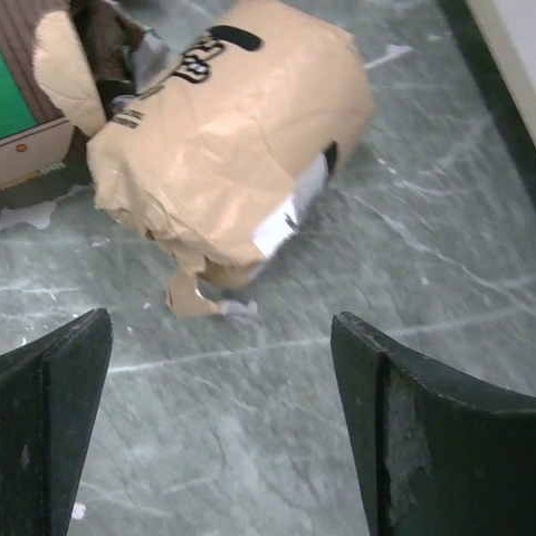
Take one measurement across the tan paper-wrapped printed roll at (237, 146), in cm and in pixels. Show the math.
True size ≈ 13.2 cm
Edge pixels: (147, 237), (350, 34)
Size in pixels = √((350 − 147)² + (237 − 34)²) = 287 px
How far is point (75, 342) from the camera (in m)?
0.115
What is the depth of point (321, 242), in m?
0.306
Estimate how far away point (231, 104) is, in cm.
18.8
